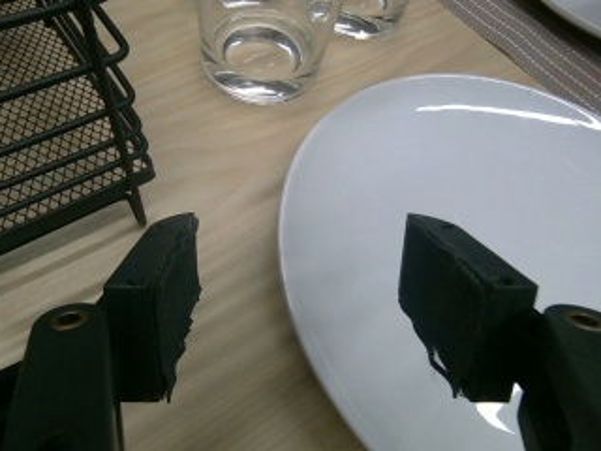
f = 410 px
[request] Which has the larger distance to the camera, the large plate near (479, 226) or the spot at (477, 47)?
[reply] spot at (477, 47)
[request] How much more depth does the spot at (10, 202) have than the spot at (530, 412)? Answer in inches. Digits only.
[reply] 3.2
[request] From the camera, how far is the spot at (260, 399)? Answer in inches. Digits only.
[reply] 5.5
